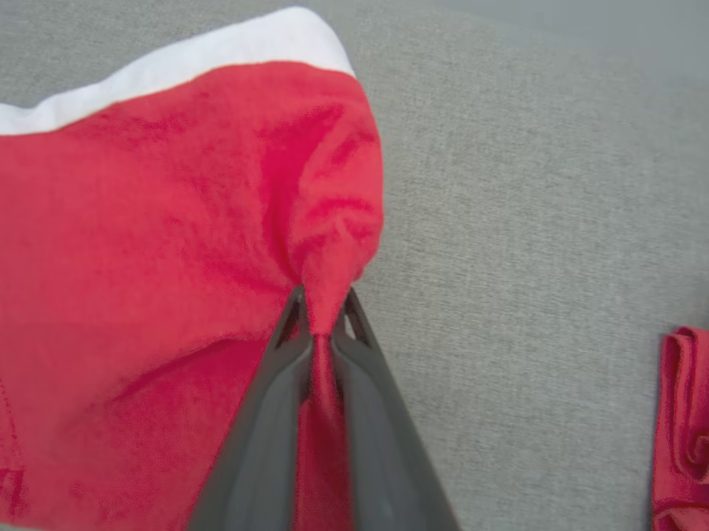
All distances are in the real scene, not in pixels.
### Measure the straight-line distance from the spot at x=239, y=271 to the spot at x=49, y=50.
172 mm

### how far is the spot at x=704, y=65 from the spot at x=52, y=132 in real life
413 mm

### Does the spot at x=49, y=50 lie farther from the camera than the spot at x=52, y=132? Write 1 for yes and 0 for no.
1

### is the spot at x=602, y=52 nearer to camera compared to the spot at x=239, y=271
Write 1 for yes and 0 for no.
0

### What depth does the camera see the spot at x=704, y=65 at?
274 mm

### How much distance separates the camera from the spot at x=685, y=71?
266 mm

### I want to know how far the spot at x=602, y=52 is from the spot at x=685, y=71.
65 mm

